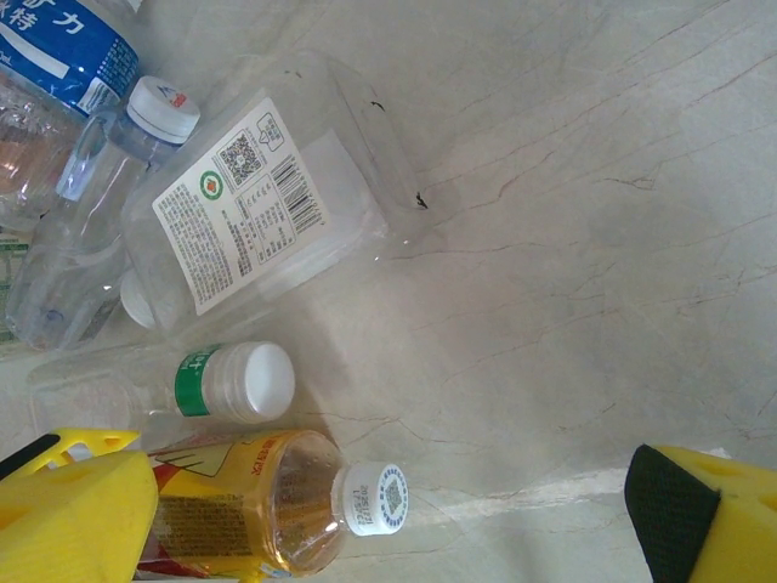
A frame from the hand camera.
When the gripper slides sideways to push the white label at (243, 207), which side of the gripper trails, left or right, from the camera's view?
right
Sliding the blue-labelled bottle at (61, 49) toward the white label at (243, 207)? Push it right or left, as the camera sees it?
right
